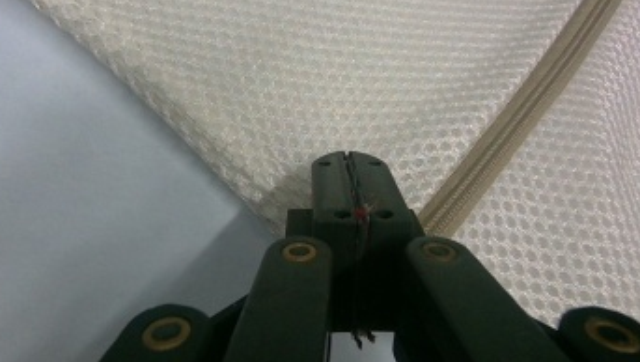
How far is the surface at <489, 13> to the zipper at <547, 73>?
=> 2.8 cm
Depth of the zipper at <547, 73> from the viewer?
=> 13.7 cm
Compared with the surface at <428, 325>, is the surface at <489, 13> closer to the camera? Answer yes or no.
=> no
